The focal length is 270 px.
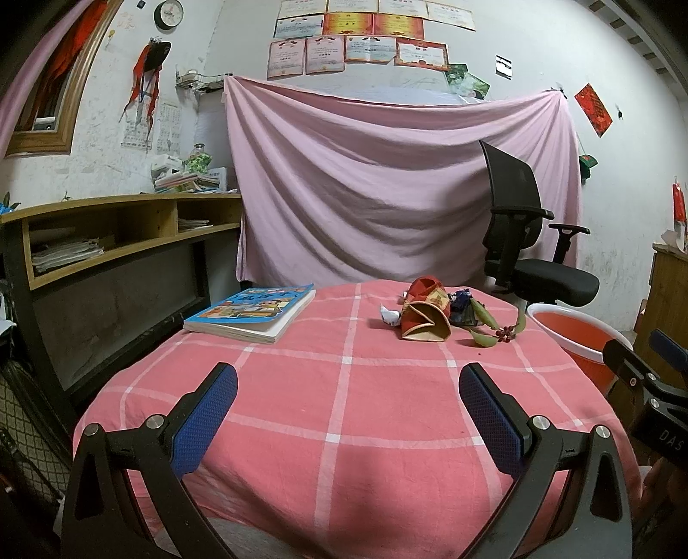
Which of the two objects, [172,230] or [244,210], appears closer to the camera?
[172,230]

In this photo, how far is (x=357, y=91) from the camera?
1.003m

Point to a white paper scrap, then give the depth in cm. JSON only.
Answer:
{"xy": [389, 316], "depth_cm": 31.7}

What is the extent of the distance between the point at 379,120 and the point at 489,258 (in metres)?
0.780

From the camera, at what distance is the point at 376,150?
1.048 meters

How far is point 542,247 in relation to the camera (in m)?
1.071

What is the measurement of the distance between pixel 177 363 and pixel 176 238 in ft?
2.034

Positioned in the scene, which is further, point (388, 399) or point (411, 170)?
point (411, 170)

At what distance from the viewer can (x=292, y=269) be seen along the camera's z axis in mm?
1155

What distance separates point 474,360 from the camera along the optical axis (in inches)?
9.83

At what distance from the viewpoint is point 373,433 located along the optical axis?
0.168m

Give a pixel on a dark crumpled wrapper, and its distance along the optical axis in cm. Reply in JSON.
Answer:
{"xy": [460, 301], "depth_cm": 33.1}

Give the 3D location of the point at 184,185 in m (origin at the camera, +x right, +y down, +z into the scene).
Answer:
(-0.637, -0.416, 0.849)

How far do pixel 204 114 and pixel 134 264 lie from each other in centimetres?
89.1

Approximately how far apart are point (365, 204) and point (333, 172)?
196 mm

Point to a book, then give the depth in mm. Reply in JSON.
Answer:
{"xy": [253, 312], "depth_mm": 332}

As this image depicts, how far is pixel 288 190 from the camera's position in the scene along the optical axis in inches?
42.54

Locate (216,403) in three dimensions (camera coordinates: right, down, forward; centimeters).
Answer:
(-4.9, 4.4, 8.6)

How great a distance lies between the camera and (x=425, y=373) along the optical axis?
234 mm

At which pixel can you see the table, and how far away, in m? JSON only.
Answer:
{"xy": [344, 430], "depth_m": 0.171}

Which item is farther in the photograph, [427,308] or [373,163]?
[373,163]
